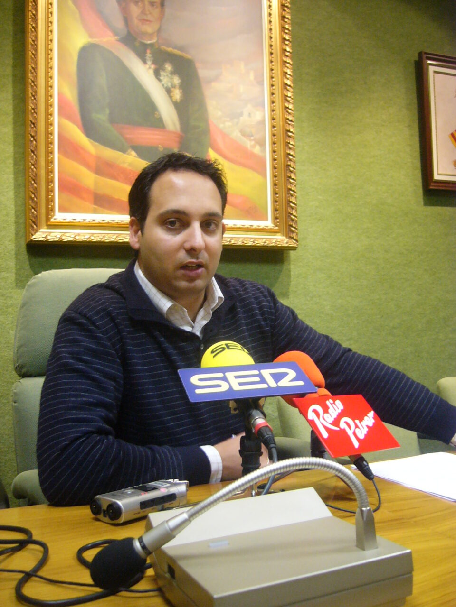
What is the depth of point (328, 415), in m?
1.015
